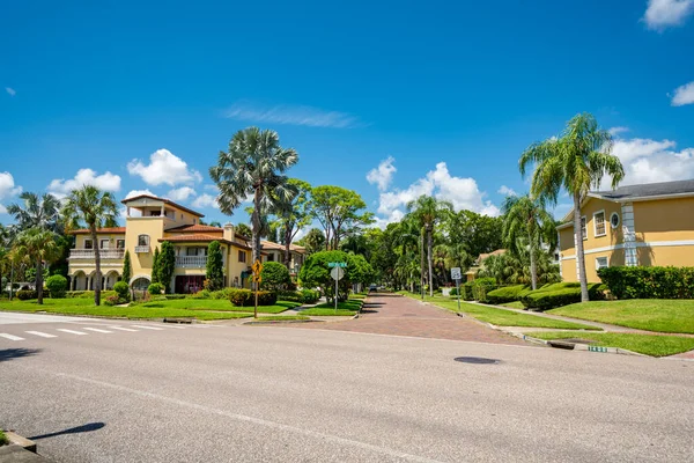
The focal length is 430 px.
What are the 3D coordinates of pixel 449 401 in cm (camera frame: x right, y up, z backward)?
(149, -247, -626)

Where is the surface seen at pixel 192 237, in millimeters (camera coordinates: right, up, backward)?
(-14829, -611, -41219)

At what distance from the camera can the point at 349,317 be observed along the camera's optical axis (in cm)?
2394

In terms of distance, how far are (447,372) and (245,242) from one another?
4382 cm

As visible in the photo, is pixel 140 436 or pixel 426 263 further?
pixel 426 263

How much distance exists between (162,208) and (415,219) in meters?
28.1

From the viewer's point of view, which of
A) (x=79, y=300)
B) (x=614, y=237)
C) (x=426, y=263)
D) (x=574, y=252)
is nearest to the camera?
(x=614, y=237)

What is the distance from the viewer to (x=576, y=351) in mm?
12008

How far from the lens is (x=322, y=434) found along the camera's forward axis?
481 cm

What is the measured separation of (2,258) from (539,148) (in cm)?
5473

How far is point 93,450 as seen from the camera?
14.4ft

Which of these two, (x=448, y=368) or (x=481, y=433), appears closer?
(x=481, y=433)

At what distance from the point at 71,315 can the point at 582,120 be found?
3257 cm

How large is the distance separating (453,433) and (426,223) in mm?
47048

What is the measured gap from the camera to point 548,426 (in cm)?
514

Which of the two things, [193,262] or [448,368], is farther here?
[193,262]

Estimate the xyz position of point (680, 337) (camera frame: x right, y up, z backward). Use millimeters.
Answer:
(10581, -3356, -13609)

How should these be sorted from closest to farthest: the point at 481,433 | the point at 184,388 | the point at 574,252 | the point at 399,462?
the point at 399,462 < the point at 481,433 < the point at 184,388 < the point at 574,252

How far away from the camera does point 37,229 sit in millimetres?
39406

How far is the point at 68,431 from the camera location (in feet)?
16.3

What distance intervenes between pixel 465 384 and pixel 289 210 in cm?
2916

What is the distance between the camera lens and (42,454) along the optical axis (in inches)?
169

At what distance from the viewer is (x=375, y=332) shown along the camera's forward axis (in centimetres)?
1669
